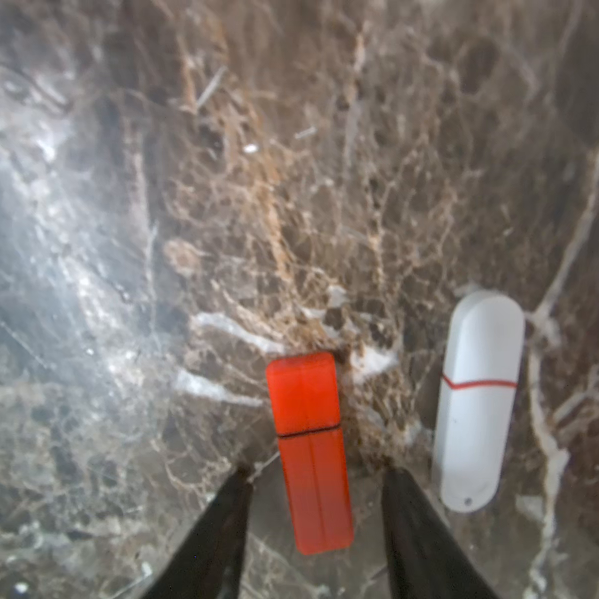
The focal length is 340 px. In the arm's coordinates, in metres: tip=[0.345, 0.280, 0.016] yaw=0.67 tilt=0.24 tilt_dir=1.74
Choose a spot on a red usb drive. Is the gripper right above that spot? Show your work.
Red usb drive: at (303, 385)
Where the gripper would land: (319, 489)
Gap right in the picture ≈ -0.005 m
Gap up in the picture ≈ 0.033 m
Picture right, in the arm's axes = (cos(yaw), sin(yaw)) = (cos(0.67), sin(0.67)) = (0.784, 0.621)
Picture up, in the arm's axes = (-sin(yaw), cos(yaw)) = (-0.621, 0.784)
Move = gap right * picture right + gap up * picture up = -0.005 * (0.784, 0.621) + 0.033 * (-0.621, 0.784) = (-0.024, 0.023) m
Goal = tip + move = (0.345, 0.280) + (-0.024, 0.023) = (0.321, 0.303) m
Distance to move = sqrt((-0.024)^2 + 0.023^2) = 0.033 m
Lined up (within 0.02 m)? 0.033 >= 0.02, so no
